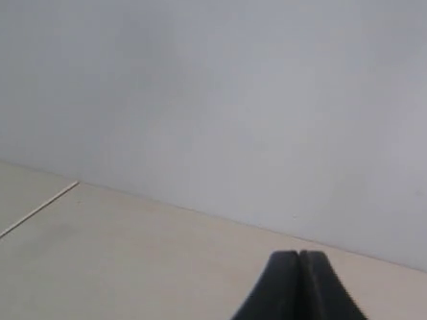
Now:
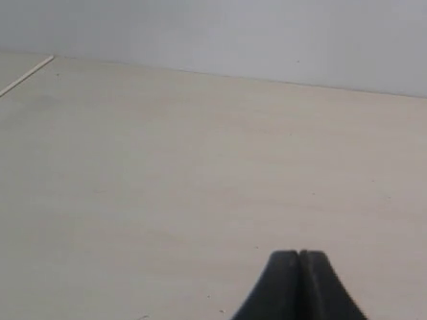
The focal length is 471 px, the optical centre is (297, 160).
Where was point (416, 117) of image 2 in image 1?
[399, 290]
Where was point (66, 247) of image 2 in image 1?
out of view
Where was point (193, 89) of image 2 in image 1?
[201, 233]
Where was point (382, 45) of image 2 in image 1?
[374, 219]
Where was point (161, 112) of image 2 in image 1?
[170, 256]
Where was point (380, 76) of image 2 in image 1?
[370, 244]
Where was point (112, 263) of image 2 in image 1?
out of view
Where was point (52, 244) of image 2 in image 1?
out of view
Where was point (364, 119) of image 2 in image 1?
[351, 285]
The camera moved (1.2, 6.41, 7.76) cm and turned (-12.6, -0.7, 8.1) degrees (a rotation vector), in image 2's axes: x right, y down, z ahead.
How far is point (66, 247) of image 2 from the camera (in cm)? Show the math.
Same point in image 1: out of view, so can't triangulate
Estimated depth ≈ 36.7 cm
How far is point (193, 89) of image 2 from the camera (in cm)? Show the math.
Same point in image 1: (201, 233)
Lens distortion: small
With the camera's turn undone = (201, 233) rotated by (12.6, 0.7, -8.1) degrees = (212, 141)
Disparity in y = 141 − 89 = 52 px
Pixels from centre = 141 − 160 = -19 px
Depth = (focal length × move down − pixels from centre × move ahead) / disparity = (471 × 6.41 − (-19) × 7.76) / 52 = (3019.11 − (-147.44)) / 52 = 3166.55 / 52 = 60.9 cm
